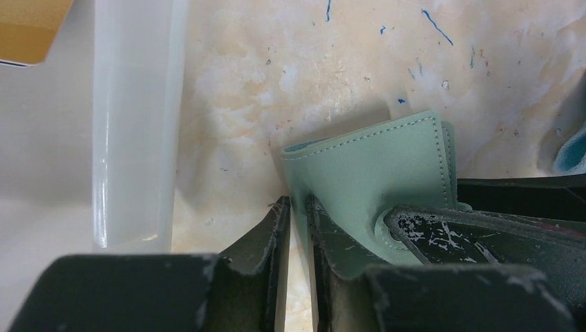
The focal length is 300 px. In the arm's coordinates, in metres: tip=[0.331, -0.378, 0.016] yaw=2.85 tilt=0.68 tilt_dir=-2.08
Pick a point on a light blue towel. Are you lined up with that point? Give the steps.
Light blue towel: pixel (570, 159)
Going straight down, the gripper lands at: (297, 204)
Offset right in the image ≈ 0.160 m
Offset up in the image ≈ 0.018 m
Image right, in the arm's axes = (cos(yaw), sin(yaw)) = (cos(2.85), sin(2.85)) = (-0.958, 0.287)
Image up, in the arm's axes = (-sin(yaw), cos(yaw)) = (-0.287, -0.958)
Move = offset right * image right + offset up * image up = 0.160 * (-0.958, 0.287) + 0.018 * (-0.287, -0.958) = (-0.158, 0.029) m
Target = tip + move = (0.331, -0.378) + (-0.158, 0.029) = (0.173, -0.349) m
Distance to move = sqrt((-0.158)^2 + 0.029^2) = 0.161 m
Lined up (within 0.02 m)? 0.161 >= 0.02, so no
